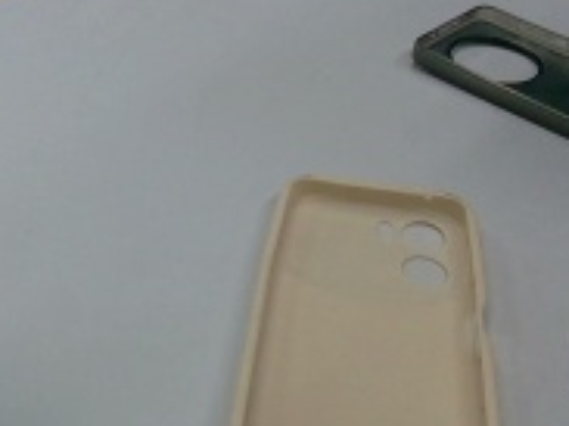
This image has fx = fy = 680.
the depth at point (256, 113)?
A. 670 mm
B. 367 mm
B
Along the viewing direction, how far away is point (253, 97)?
A. 199 mm
B. 718 mm
C. 378 mm
D. 105 mm
C
how far away is point (502, 35) from the camera in this shot
A. 435 mm
B. 217 mm
A
What's the depth of point (262, 79) in this frame?
A. 249 mm
B. 392 mm
B
is point (527, 328) closer than 200 mm to the camera
A. Yes
B. No
B
How far would I have to move to get from point (256, 113) to point (527, 328) in a straight line?
A. 174 mm
B. 456 mm
C. 737 mm
D. 282 mm
A
For this image, determine the depth of point (514, 368).
A. 501 mm
B. 255 mm
B
Tell me how far into the scene point (461, 32) sits, measured from the camera.
A. 432 mm
B. 948 mm
A
